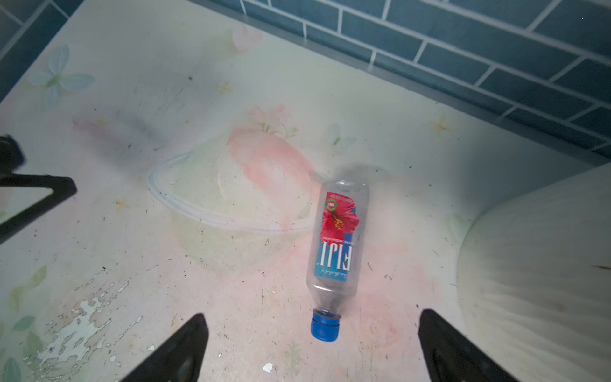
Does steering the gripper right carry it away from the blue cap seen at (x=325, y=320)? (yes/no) no
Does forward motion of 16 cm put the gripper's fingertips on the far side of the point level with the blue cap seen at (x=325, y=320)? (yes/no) yes
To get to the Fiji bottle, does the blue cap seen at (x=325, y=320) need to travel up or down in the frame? up
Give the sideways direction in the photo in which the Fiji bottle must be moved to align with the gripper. left
